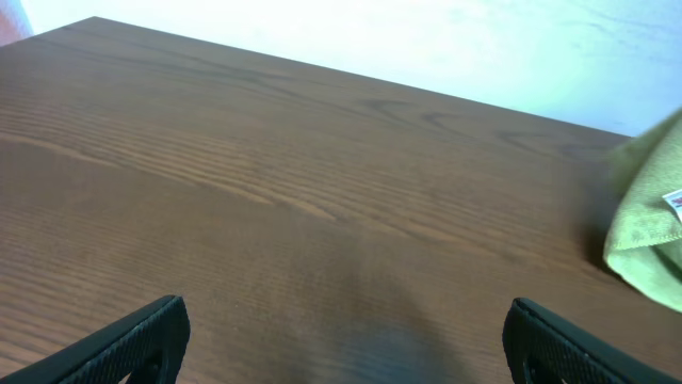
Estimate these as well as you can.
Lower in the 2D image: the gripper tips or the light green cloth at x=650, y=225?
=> the gripper tips
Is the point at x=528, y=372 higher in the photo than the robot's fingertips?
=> nope
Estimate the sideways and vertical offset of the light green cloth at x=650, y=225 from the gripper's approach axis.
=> right 25.0 cm, down 7.4 cm
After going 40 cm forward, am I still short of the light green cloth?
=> nope
